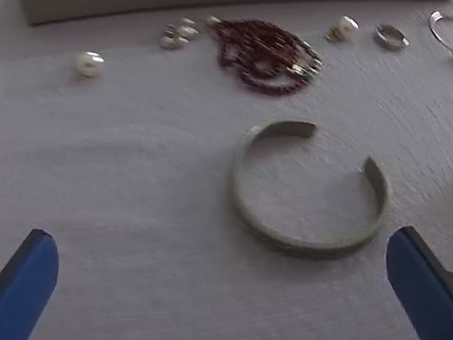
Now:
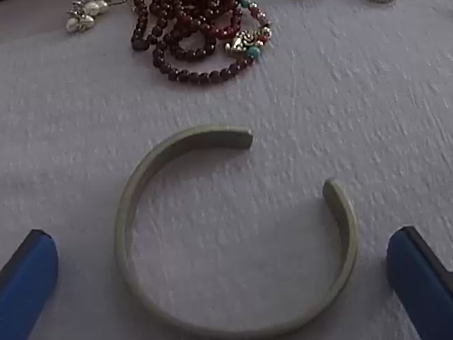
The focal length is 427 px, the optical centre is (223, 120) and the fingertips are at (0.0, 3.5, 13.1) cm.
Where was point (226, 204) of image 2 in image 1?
[300, 171]
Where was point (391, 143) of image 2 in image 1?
[406, 146]
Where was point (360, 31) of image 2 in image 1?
[380, 70]
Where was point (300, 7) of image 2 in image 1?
[337, 50]
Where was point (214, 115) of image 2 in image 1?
[287, 114]
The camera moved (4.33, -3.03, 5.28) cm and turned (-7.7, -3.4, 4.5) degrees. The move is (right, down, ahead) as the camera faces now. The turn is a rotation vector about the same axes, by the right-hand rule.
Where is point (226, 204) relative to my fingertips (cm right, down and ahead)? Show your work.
In image 1: (300, 171)
Lens distortion: small
Corrected for the turn = (300, 171) rotated by (7.7, 3.4, -4.5) degrees = (327, 106)
Parallax in x = 327 − 226 = 101 px
Pixels from centre = 327 − 223 = 104 px
Depth = (focal length × move right − pixels from centre × move ahead) ÷ parallax = (427 × 4.33 − 104 × 5.28) ÷ 101 = (1848.91 − 549.12) ÷ 101 = 1299.79 ÷ 101 = 12.9 cm
Right of the camera = (x − centre x) × depth ÷ focal length = (226 − 223) × 12.9 ÷ 427 = 0.1 cm
Down from the camera = (y − centre y) × depth ÷ focal length = (204 − 120) × 12.9 ÷ 427 = 2.5 cm
Offset = (right, down, depth) − fingertips = (0.1, 2.5, 12.9) − (0.0, 3.5, 13.1) = (0.1, -1.0, -0.2) cm
Between the fingers? yes
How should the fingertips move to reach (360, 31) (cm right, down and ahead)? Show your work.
In image 1: (380, 70)
Lens distortion: too large to triangulate
Depth by eye ≈ 16.9 cm
Right of the camera ≈ 5.7 cm
Down from the camera ≈ -3.7 cm
Offset = (right, down, depth) − fingertips = (5.7, -3.7, 16.9) − (0.0, 3.5, 13.1) = (5.7, -7.2, 3.8) cm
Between the fingers? no
